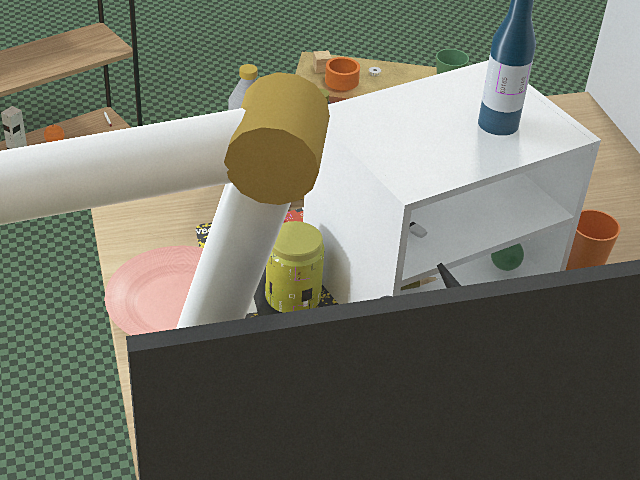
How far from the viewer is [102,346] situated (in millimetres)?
2691

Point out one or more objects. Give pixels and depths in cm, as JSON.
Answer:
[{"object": "jar", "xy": [295, 268], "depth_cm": 157.0}, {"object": "ball", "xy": [508, 257], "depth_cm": 169.0}]

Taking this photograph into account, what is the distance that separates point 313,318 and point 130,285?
0.73 m

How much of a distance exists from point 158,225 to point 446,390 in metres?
0.83

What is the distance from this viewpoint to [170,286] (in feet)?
5.47

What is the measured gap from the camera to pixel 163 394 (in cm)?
98.1

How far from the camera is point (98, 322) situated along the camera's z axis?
275.5cm

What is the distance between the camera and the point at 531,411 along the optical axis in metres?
1.15

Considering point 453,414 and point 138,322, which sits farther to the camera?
point 138,322

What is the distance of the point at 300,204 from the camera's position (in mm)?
1854

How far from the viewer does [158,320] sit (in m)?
1.61

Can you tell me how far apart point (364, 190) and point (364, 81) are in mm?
1445

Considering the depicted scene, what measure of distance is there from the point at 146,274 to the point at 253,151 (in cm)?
69.4

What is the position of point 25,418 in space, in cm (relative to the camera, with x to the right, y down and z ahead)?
(-69.6, 42.2, 250.1)

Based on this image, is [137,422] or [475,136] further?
[475,136]

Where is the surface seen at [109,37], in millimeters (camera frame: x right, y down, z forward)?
(-641, -616, 3223)

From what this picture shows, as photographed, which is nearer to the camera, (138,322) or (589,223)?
(138,322)

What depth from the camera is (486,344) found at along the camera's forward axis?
41.69 inches
